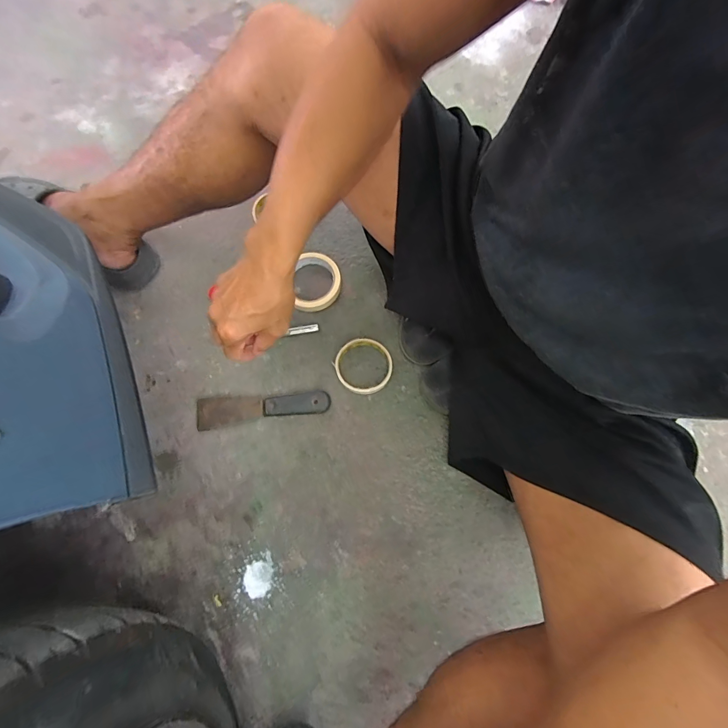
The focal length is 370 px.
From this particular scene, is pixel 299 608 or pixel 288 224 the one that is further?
pixel 299 608

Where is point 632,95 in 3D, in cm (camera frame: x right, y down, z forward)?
(13.4, -13.4, 18.3)

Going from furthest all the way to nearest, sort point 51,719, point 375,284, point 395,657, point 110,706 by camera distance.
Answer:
point 375,284 → point 395,657 → point 110,706 → point 51,719

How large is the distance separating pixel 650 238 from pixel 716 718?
0.832ft

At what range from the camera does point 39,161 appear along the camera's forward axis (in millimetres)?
678

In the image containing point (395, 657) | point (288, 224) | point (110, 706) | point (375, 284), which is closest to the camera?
point (110, 706)

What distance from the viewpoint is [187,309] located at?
0.595 m

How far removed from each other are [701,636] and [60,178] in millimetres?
977

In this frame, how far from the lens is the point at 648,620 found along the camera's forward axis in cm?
23.8

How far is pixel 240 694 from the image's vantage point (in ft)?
1.473

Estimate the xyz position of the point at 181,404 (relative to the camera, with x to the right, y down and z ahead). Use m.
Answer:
(-0.274, 0.061, 0.551)

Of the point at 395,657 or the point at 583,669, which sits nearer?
the point at 583,669

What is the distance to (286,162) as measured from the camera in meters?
0.325

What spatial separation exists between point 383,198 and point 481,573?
49.8cm

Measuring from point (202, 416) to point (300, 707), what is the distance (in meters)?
0.392

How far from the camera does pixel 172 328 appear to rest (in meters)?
0.588

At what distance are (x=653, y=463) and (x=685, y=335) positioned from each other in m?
0.171

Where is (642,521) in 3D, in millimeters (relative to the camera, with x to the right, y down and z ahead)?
(235, 132, 308)

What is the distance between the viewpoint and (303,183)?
325mm

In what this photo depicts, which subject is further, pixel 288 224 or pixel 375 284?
pixel 375 284

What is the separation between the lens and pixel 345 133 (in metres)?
0.312

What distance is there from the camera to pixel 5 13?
0.781 metres

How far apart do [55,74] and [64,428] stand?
875mm
